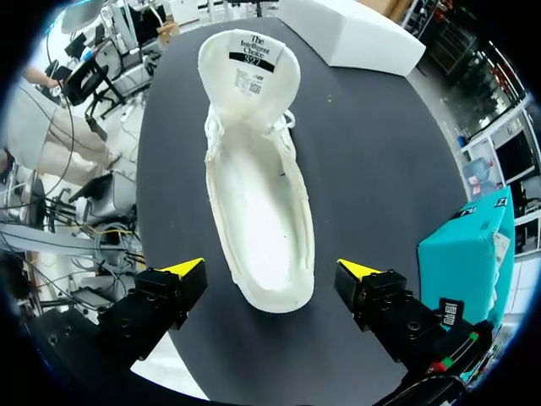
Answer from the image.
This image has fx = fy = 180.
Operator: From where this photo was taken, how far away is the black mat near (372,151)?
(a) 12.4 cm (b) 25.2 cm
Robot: b
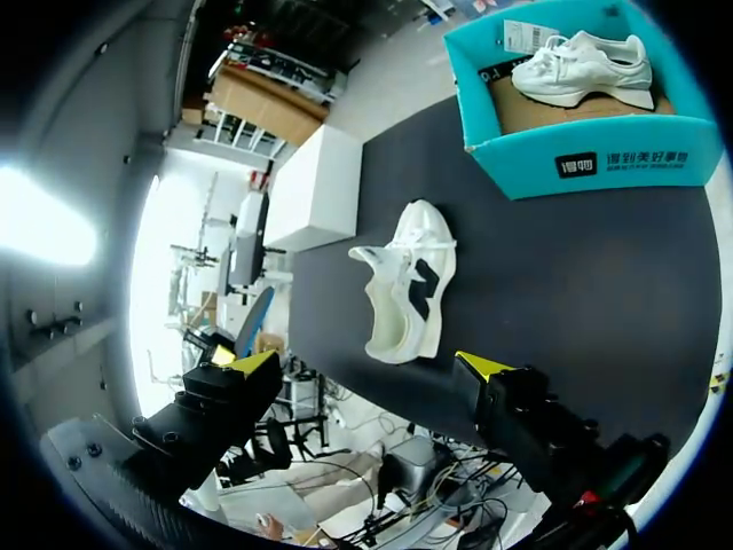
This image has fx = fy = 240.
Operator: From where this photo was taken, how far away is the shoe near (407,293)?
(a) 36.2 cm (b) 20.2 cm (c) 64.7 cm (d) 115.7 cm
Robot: a
